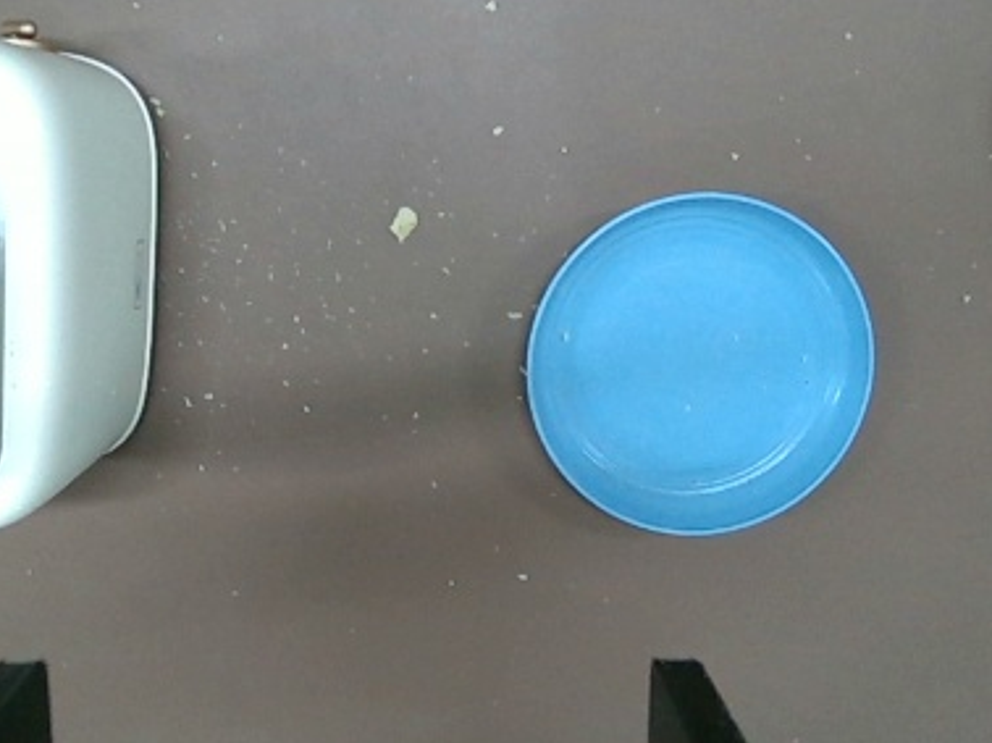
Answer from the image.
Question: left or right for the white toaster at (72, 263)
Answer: left

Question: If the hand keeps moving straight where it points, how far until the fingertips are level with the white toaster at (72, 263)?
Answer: ~29.1 cm

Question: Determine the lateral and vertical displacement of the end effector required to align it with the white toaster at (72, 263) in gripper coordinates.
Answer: left 14.4 cm; up 5.2 cm

